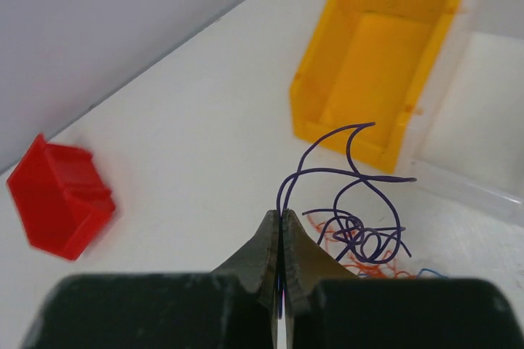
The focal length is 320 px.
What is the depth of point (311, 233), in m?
0.377
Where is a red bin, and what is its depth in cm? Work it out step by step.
Location: (60, 225)
Edges: (29, 243), (90, 153)
Size in pixels = √((90 - 29)² + (243 - 153)²) = 109 px
Real size ≈ 17.3 cm
Distance = focal length × real size / size in pixels = 320 × 17.3 / 109 = 50.8 cm
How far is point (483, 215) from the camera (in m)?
0.305
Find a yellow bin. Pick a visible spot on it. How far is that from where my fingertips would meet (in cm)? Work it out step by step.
Where the fingertips would meet: at (281, 215), depth ≈ 14.9 cm
Yellow bin: at (379, 36), depth ≈ 36.7 cm
Ahead = object depth - fingertip depth = 36.7 - 14.9 = 21.8 cm
Right of the fingertips ≈ 11.3 cm
Down from the fingertips ≈ -18.3 cm
Distance = √(ahead² + right² + down²) = √(21.8² + 11.3² + (-18.3)²) = 30.6 cm
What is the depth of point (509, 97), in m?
0.305
